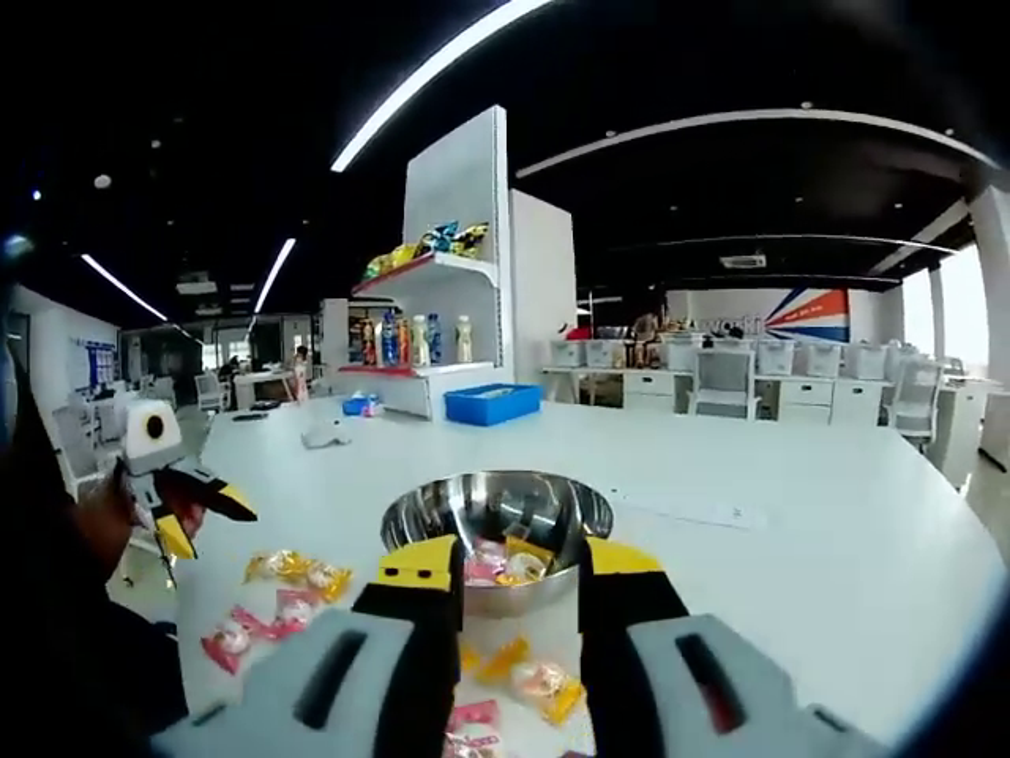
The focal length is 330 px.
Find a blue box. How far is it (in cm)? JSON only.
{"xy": [467, 409], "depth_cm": 97.8}
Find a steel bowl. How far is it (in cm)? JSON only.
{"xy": [545, 509], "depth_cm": 32.3}
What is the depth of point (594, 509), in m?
0.288
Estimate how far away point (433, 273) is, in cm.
114.4
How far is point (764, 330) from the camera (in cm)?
644.4
